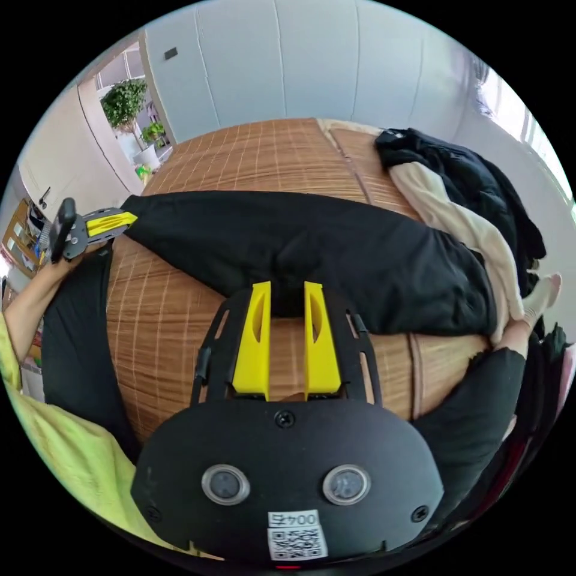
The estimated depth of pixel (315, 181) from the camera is 401 millimeters.
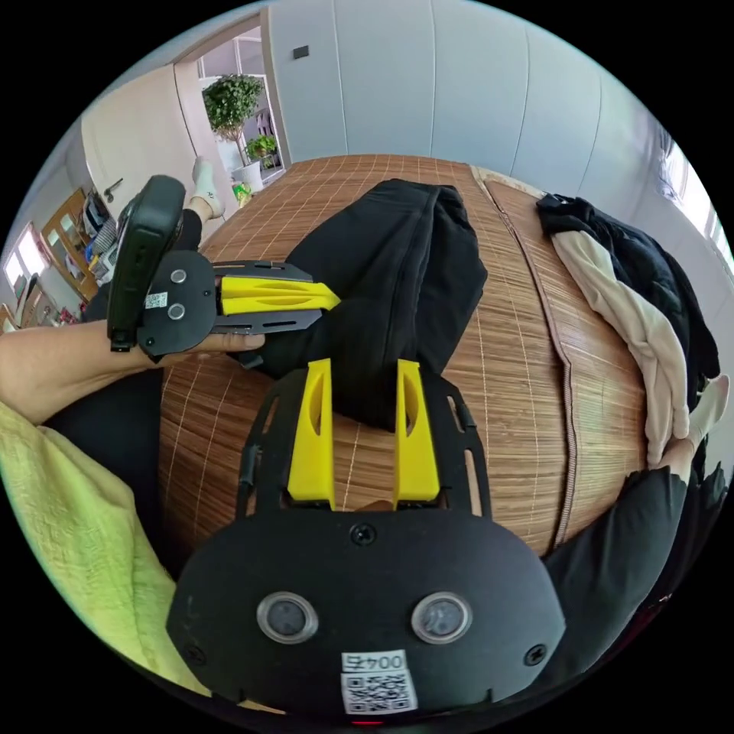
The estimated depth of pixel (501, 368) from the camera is 252 millimeters.
